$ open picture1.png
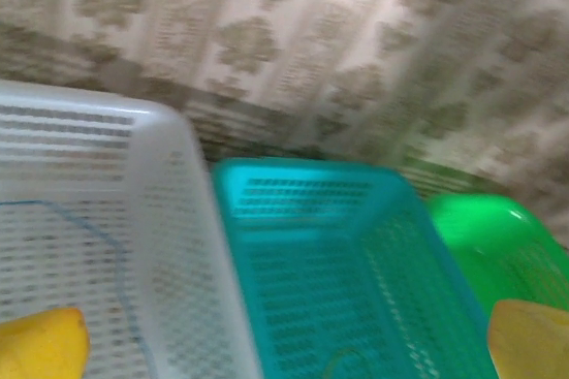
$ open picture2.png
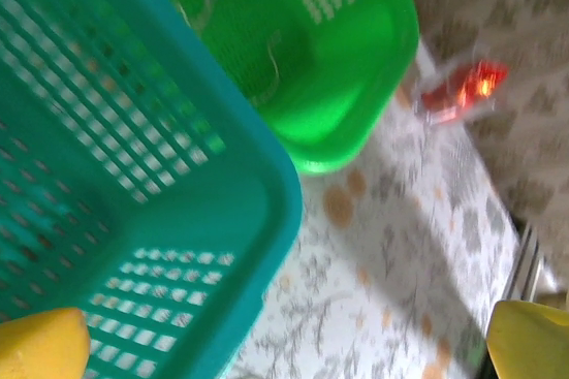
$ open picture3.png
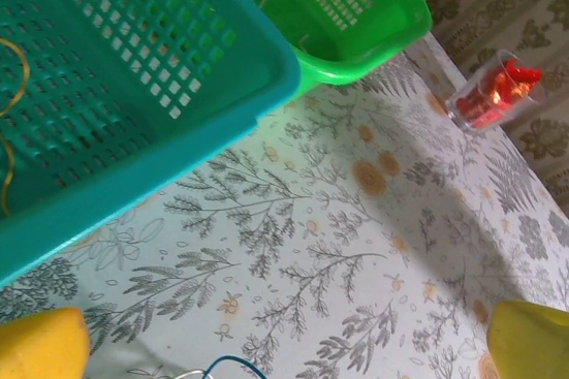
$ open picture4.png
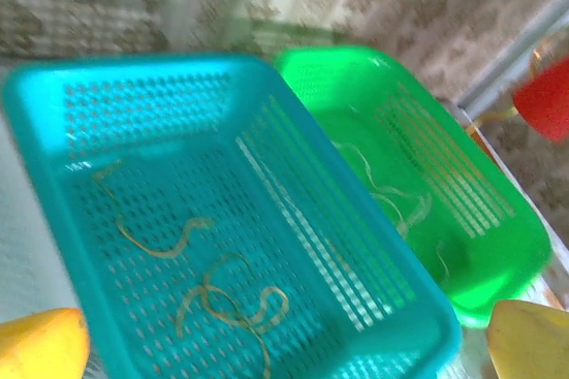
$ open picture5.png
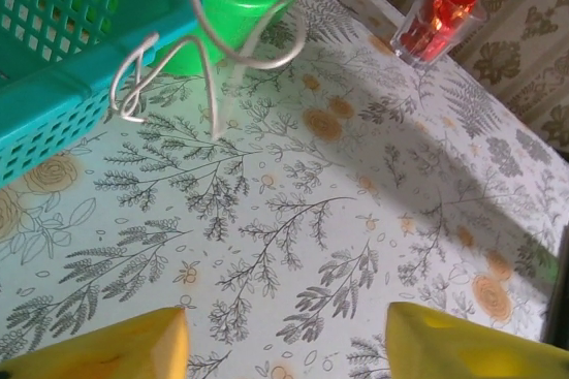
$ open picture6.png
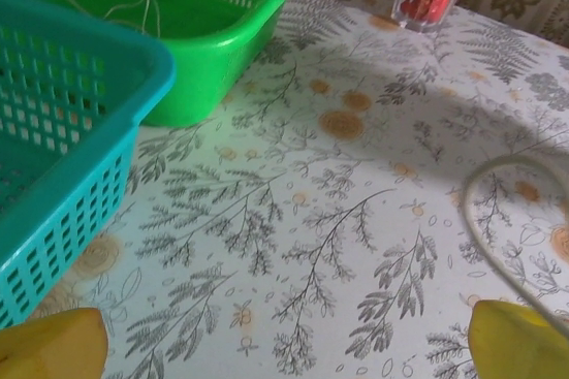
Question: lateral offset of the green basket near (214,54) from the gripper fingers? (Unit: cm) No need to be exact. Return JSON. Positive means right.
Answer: {"right_cm": -4}

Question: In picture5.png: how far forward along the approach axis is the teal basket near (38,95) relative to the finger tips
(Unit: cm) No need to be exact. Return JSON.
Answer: {"answer_cm": 6}

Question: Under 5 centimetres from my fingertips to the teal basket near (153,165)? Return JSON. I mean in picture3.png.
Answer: {"answer": false}

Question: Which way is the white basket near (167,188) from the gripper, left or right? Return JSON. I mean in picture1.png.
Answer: {"answer": "left"}

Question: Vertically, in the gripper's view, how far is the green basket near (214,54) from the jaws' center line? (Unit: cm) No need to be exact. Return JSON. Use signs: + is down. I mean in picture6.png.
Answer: {"down_cm": -3}

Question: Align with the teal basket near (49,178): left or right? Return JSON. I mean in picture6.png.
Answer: {"answer": "left"}

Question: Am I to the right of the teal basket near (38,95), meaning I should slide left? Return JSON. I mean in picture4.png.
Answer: {"answer": true}

